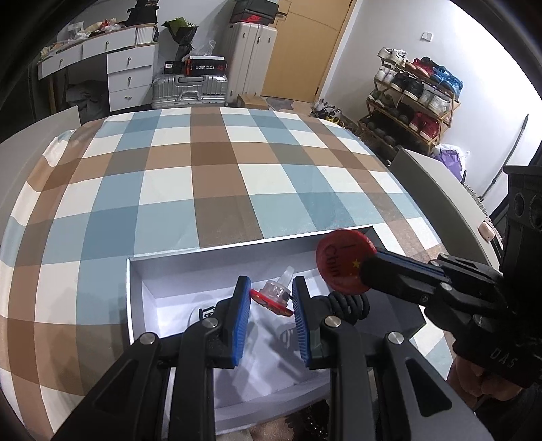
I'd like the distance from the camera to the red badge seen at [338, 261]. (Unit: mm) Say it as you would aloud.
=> One hundred thirteen millimetres.
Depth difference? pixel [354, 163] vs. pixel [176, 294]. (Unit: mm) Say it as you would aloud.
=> Two hundred twenty-four millimetres.
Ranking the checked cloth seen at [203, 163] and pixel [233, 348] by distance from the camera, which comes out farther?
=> The checked cloth seen at [203, 163].
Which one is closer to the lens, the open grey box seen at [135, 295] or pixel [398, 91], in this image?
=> The open grey box seen at [135, 295].
